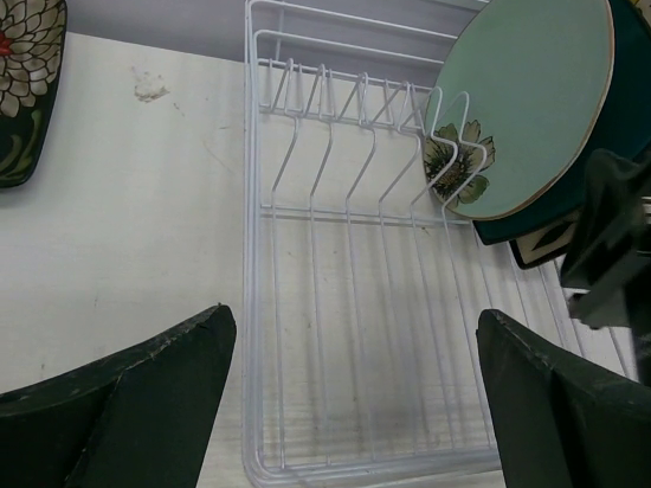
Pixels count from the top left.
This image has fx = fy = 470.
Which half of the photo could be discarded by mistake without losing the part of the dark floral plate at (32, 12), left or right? right
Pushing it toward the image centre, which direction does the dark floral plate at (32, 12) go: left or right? right
